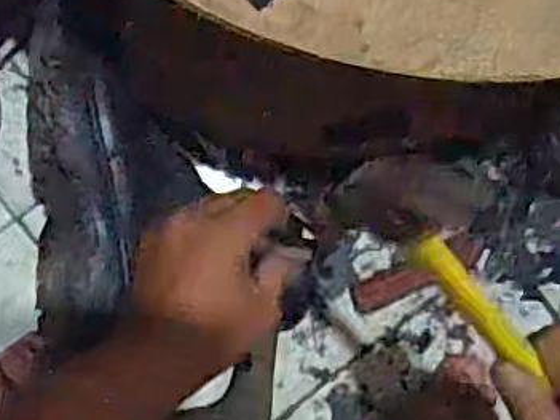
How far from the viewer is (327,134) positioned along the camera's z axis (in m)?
0.698

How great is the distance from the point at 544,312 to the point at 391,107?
0.672ft

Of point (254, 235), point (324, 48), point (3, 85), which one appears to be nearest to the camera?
point (324, 48)

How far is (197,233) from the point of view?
0.492 m

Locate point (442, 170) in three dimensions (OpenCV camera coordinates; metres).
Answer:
(0.129, -0.032, 0.718)

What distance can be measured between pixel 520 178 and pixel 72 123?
0.373 m

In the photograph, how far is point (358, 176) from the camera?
0.704m

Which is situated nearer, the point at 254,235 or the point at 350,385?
the point at 254,235

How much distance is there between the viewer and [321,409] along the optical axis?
2.293ft

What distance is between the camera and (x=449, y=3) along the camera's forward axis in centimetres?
38.8

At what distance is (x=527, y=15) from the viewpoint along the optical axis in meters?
0.391

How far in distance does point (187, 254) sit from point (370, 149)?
0.256m

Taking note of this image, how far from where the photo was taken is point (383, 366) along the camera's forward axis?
2.331 feet

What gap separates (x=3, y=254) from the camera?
677 mm

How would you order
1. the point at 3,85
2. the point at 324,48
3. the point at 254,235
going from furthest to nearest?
the point at 3,85 > the point at 254,235 > the point at 324,48

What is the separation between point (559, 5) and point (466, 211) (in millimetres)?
344

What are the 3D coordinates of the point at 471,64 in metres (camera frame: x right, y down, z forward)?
(0.082, -0.062, 0.388)

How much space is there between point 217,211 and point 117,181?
0.071 m

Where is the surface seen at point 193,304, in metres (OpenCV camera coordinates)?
(-0.048, 0.052, 0.490)

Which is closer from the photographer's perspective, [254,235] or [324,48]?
[324,48]

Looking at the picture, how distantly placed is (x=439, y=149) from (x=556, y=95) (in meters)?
0.100

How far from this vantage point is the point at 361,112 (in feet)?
2.294
